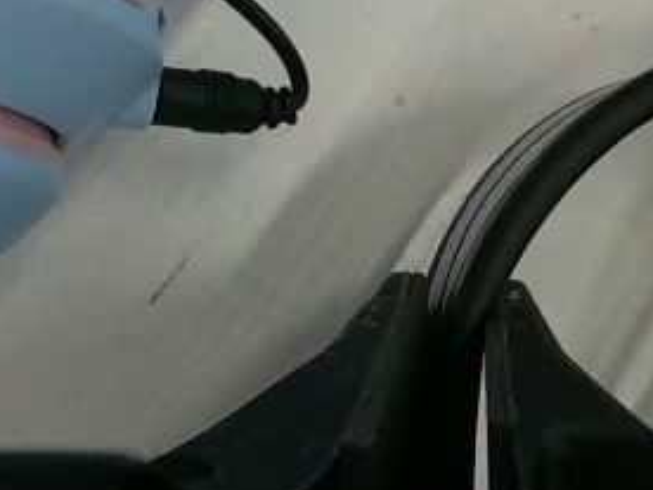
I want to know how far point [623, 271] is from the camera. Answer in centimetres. Close to 18.5 cm.
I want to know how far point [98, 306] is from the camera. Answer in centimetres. Close to 15.3 cm.
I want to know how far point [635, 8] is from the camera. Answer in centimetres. Close to 18.6 cm.
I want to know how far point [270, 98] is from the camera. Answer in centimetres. Close to 12.8 cm.
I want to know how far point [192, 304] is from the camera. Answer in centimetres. Close to 15.8 cm.
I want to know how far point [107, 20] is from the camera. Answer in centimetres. Close to 9.6 cm.
